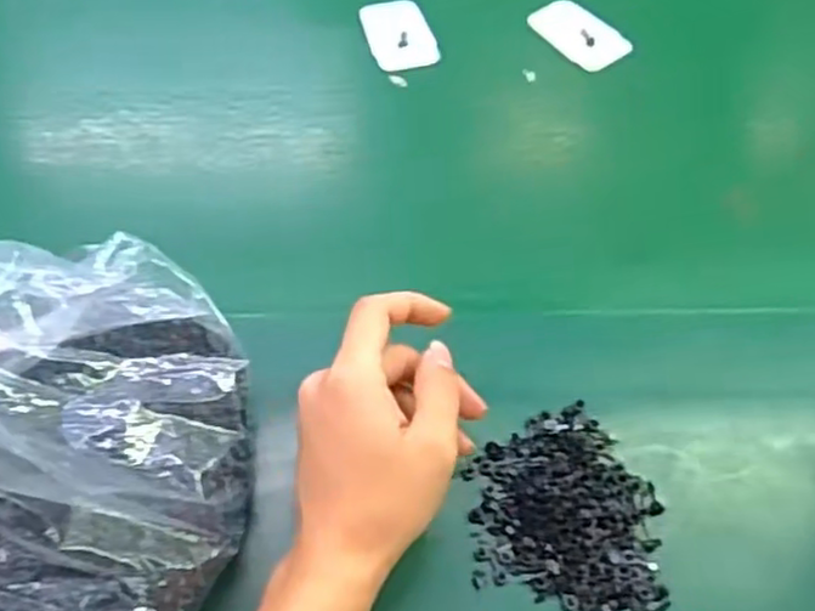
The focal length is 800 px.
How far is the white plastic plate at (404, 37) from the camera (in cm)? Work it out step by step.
Edges: (388, 1), (412, 71)
Real size ≈ 5.4 cm
Apparent size = √((412 - 388)² + (71 - 1)²) = 74 px
Distance from the camera = focal length · real size / apparent size = 800 · 5.4 / 74 = 58.4 cm
